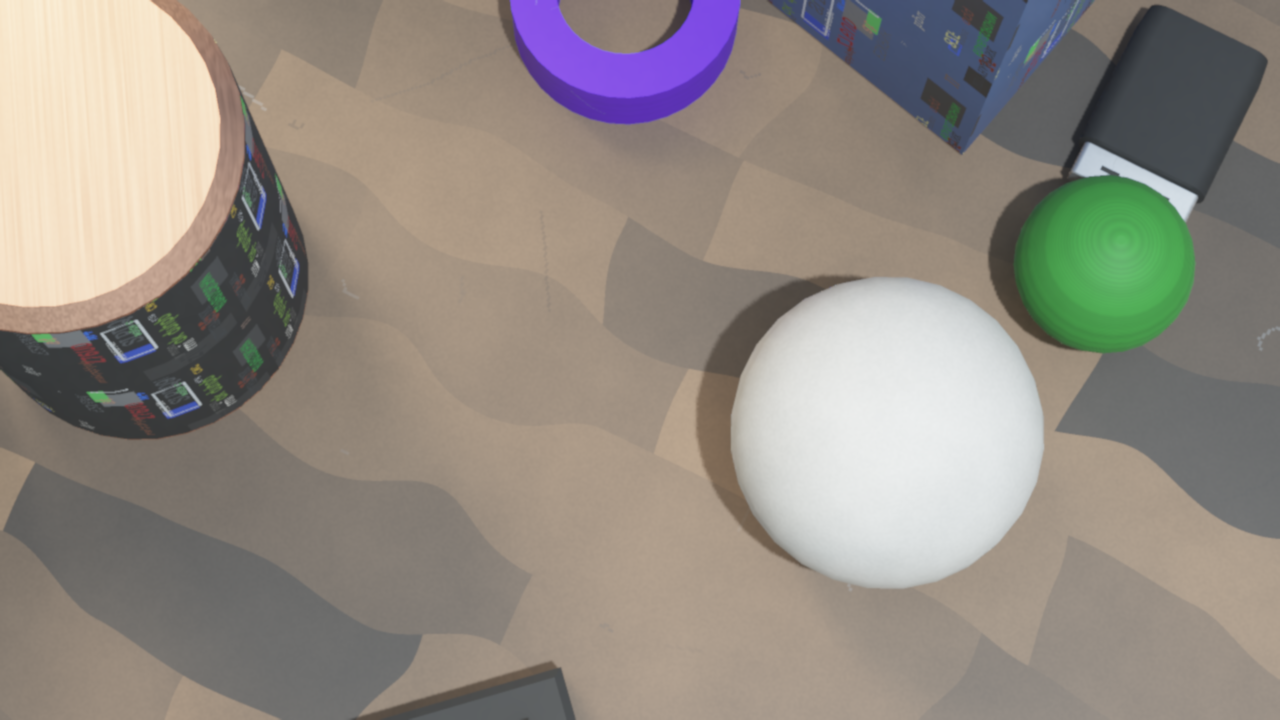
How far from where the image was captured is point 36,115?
1.572 feet

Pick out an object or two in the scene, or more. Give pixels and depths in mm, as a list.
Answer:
- ball (1104, 264): 548 mm

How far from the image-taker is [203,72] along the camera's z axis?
1.579 feet

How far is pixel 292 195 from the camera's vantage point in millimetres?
591

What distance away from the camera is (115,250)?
18.63 inches

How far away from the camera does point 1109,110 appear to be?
0.585m

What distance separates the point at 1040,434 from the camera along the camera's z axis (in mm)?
533

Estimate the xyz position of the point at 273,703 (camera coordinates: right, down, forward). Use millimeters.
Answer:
(-81, 76, 564)

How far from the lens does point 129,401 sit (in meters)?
0.534

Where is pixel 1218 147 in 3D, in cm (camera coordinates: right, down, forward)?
(13.3, -4.9, 58.4)

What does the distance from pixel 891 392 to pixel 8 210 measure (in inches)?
6.93

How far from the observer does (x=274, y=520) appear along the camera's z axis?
1.881ft

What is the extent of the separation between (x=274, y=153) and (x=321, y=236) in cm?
2.3

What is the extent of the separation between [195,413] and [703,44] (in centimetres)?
14.1

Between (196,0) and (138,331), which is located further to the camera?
(196,0)

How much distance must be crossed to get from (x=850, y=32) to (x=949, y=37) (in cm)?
4.4

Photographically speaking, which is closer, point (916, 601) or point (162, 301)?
point (162, 301)

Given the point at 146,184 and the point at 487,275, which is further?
the point at 487,275
